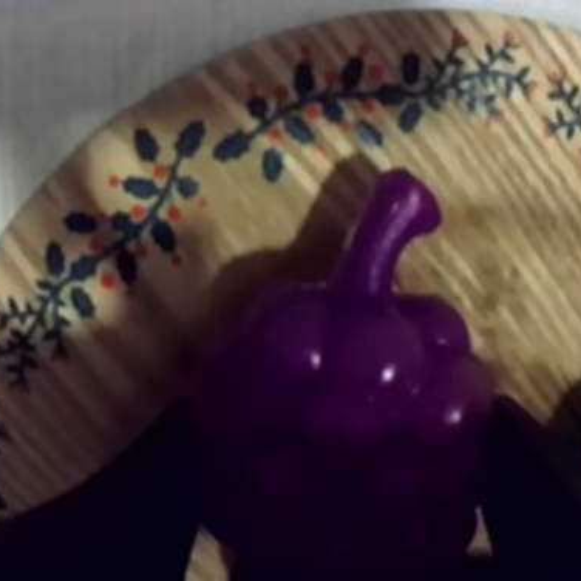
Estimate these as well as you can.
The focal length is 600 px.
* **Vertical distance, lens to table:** 150 mm
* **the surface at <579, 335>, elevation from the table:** 0 mm
